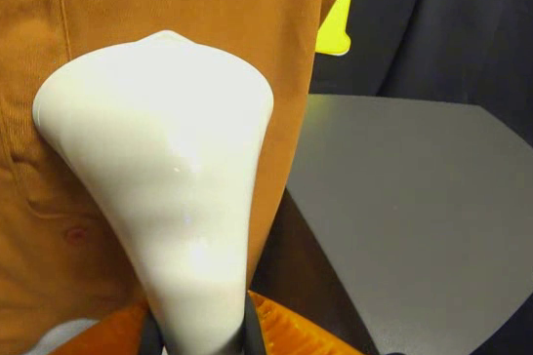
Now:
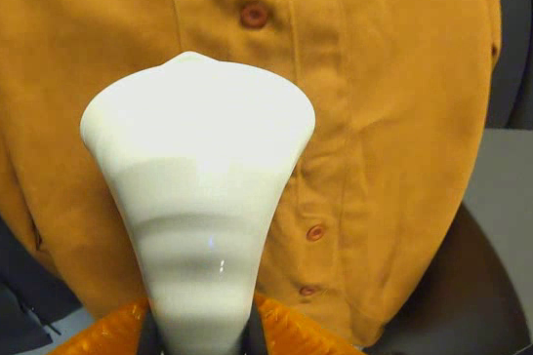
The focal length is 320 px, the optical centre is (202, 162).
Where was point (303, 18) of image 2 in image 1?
out of view
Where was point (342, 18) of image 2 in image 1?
out of view
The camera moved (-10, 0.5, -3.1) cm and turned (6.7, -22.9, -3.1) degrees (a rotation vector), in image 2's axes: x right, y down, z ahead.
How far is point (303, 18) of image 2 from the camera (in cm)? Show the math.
Match in image 1: out of view, so can't triangulate
Depth by eye ≈ 15.5 cm
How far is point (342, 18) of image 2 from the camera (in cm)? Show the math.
Match in image 1: out of view, so can't triangulate
Depth by eye ≈ 15.3 cm
